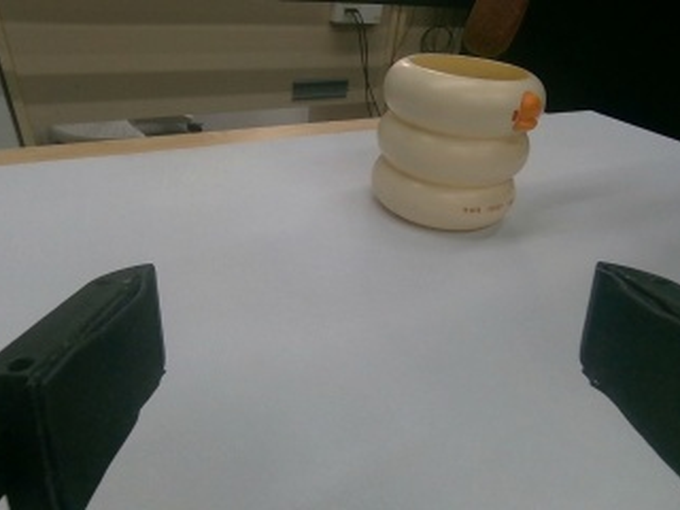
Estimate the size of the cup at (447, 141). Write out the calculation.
Real size ≈ 9.6 cm
Opposite edges: (379, 132), (528, 153)
Size in pixels = √((528 - 379)² + (153 - 132)²) = 150 px
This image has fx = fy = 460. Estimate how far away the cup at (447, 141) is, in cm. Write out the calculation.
Depth = focal length · real size / size in pixels = 460 · 9.6 / 150 = 29.4 cm
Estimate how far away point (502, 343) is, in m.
0.224
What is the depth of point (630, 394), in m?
0.079
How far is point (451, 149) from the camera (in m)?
0.280
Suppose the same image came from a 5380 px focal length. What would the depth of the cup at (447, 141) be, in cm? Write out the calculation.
Depth = focal length · real size / size in pixels = 5380 · 9.6 / 150 = 344.3 cm
